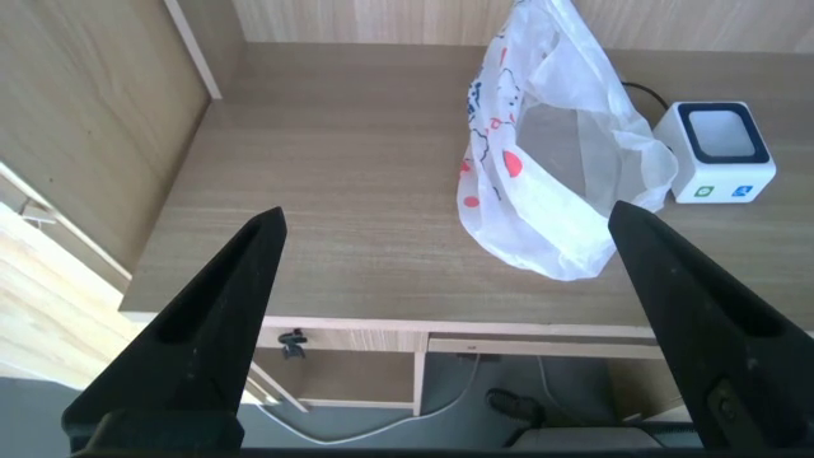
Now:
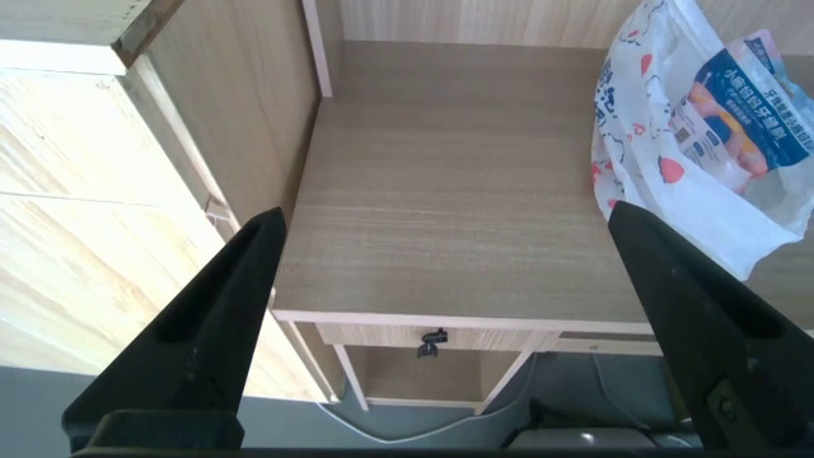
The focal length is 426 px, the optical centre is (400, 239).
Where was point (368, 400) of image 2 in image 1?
[302, 401]
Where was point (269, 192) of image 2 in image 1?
[128, 195]
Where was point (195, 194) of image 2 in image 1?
[3, 198]
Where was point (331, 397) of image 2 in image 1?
[267, 398]
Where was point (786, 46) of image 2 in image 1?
[687, 42]
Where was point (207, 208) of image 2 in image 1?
[23, 211]
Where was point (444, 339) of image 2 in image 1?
[302, 339]
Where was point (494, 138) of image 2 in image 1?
[375, 137]
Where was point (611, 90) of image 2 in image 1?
[478, 85]
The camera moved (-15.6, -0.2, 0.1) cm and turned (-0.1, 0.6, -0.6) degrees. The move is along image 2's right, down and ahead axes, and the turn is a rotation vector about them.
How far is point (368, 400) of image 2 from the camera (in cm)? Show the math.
Match in image 1: (302, 401)
Lens distortion: small
Without the rotation = (302, 401) rotated by (0.1, -0.6, 0.6) degrees = (296, 399)
Parallax in x = 296 - 368 = -72 px
Pixels from centre = 296 - 400 = -104 px
Depth = (focal length * move right - pixels from centre * move ahead) / parallax = (426 * (-15.6) - (-104) * 0.1) / (-72) = (-6645.6 - (-10.4)) / (-72) = -6635.2 / (-72) = 92.2 cm
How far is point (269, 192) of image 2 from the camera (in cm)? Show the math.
Match in image 1: (128, 195)
Lens distortion: small
Without the rotation = (128, 195) rotated by (0.1, -0.6, 0.6) degrees = (122, 191)
Parallax in x = 122 - 269 = -147 px
Pixels from centre = 122 - 400 = -278 px
Depth = (focal length * move right - pixels from centre * move ahead) / parallax = (426 * (-15.6) - (-278) * 0.1) / (-147) = (-6645.6 - (-27.8)) / (-147) = -6617.8 / (-147) = 45.0 cm
